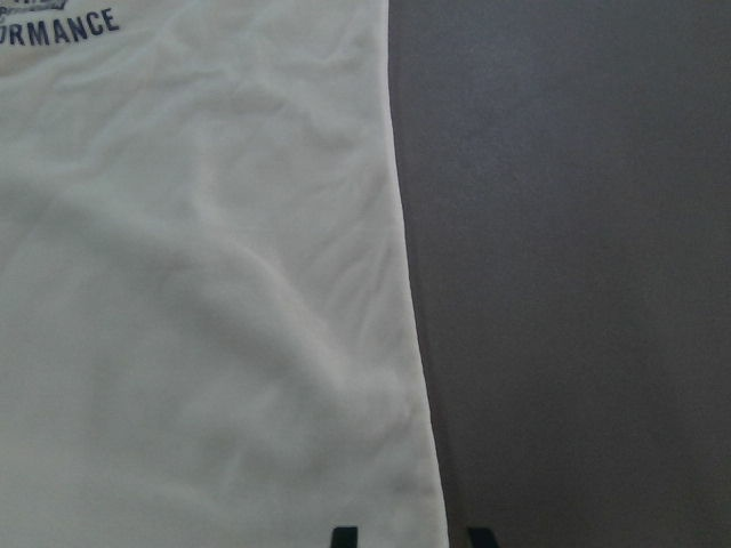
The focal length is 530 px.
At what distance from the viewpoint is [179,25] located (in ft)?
0.760

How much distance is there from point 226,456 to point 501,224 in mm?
127

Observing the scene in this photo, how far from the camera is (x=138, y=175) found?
205 mm

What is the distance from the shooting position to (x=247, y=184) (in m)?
0.204

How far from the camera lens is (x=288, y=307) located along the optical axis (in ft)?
0.607

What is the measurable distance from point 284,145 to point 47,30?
4.79 inches

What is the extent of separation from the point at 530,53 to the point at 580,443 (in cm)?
16.2

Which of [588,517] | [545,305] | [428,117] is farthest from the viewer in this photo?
[428,117]

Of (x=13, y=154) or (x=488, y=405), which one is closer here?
(x=488, y=405)

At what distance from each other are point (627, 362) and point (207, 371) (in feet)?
0.470

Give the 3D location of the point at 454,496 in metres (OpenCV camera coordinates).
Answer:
(0.027, 0.070, 0.166)

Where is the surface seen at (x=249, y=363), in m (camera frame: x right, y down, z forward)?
(-0.039, 0.031, 0.177)

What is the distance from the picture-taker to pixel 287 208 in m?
0.200

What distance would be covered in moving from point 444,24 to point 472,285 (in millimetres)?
124

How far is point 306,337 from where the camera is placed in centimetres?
18.1

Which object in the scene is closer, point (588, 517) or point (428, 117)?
point (588, 517)

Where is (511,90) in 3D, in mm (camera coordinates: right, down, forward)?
(61, -77, 223)

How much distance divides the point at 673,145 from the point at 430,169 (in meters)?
0.100

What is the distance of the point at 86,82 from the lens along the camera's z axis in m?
0.221

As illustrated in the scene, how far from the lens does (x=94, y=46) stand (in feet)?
0.746

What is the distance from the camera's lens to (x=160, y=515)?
0.529ft

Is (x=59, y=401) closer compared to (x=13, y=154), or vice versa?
(x=59, y=401)

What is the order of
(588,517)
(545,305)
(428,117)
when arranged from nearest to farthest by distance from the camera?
(588,517) < (545,305) < (428,117)
